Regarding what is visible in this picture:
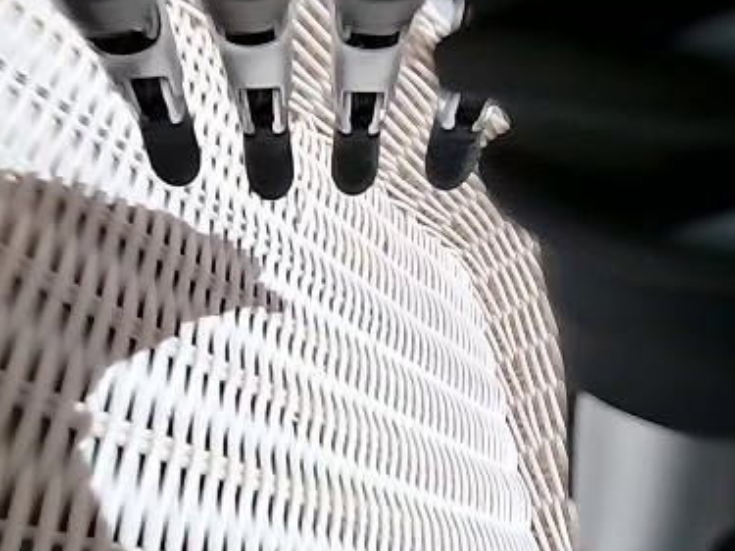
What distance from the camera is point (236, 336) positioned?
164 millimetres

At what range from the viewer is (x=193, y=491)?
5.01 inches

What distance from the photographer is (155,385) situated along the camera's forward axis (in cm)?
13.3

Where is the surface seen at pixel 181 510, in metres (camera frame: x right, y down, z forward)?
(-0.040, 0.051, 0.122)

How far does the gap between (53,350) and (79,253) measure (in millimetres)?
27

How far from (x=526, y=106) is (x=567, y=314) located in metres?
0.021

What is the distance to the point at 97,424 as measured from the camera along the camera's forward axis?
116 millimetres

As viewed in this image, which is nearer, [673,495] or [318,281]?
[673,495]

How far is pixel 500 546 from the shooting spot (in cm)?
22.1

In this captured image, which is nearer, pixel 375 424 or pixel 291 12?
pixel 291 12

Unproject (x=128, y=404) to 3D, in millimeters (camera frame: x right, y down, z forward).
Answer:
(-52, 28, 125)

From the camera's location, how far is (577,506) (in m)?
0.078

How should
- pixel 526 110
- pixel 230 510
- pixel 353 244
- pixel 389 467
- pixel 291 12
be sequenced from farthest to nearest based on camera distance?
1. pixel 353 244
2. pixel 389 467
3. pixel 230 510
4. pixel 291 12
5. pixel 526 110

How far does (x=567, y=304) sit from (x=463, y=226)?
0.259 metres

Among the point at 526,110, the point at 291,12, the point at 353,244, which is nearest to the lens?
the point at 526,110

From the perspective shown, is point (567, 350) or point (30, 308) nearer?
point (567, 350)

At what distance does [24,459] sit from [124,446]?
0.022 metres

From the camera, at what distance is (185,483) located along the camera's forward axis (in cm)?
12.7

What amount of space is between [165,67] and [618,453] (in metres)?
0.091

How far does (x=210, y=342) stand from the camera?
0.508 ft

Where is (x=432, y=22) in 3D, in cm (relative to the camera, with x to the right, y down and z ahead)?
(2.4, -9.8, 26.0)

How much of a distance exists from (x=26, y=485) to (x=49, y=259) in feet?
0.165

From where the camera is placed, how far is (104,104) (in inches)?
6.56
